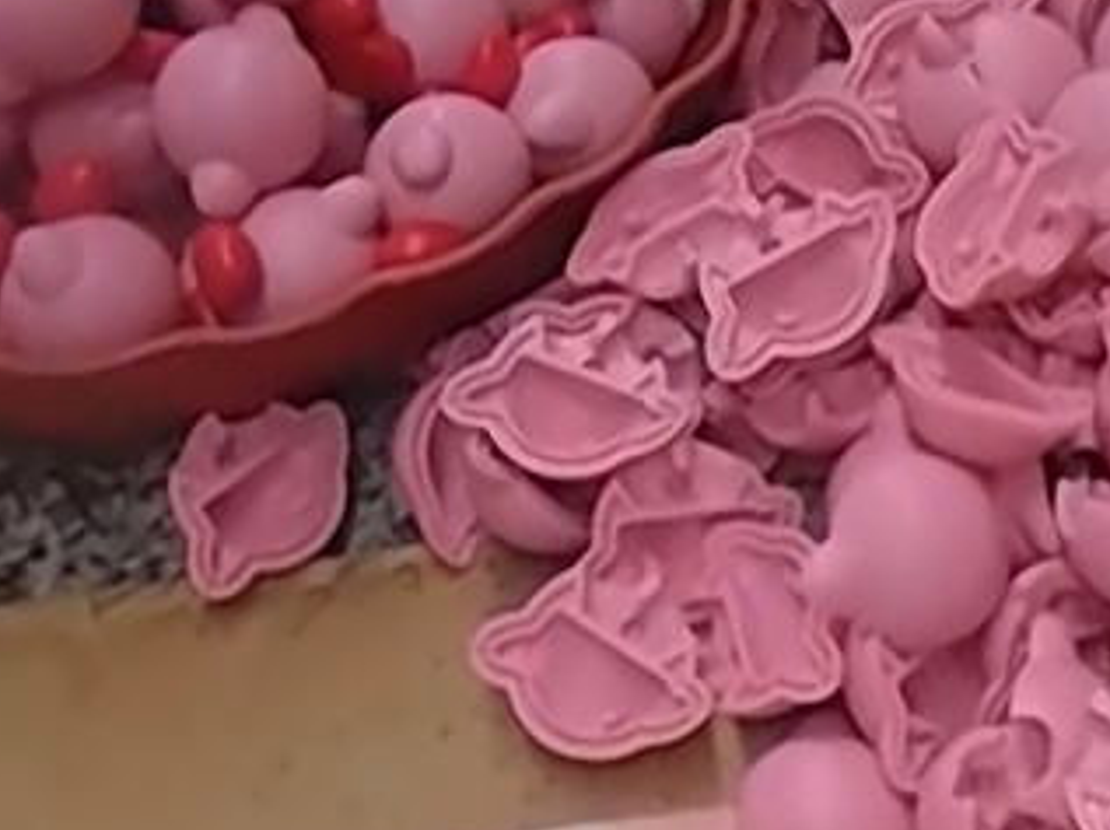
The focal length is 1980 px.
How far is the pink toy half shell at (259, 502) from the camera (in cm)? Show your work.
Edge pixels: (217, 416), (217, 603)
Real span ≈ 3.1 cm
Span in pixels = 603 - 416 = 187 px
Depth = focal length × real span / span in pixels = 1980 × 3.1 / 187 = 32.8 cm
